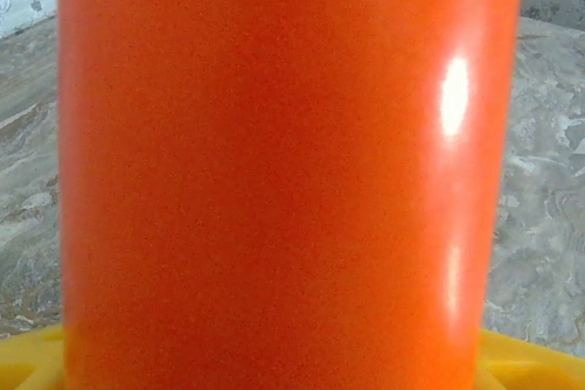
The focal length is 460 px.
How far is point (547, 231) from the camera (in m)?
0.284
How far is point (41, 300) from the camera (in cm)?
23.6
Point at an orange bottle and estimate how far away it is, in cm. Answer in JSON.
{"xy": [281, 115], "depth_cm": 4.5}
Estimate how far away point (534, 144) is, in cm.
35.0
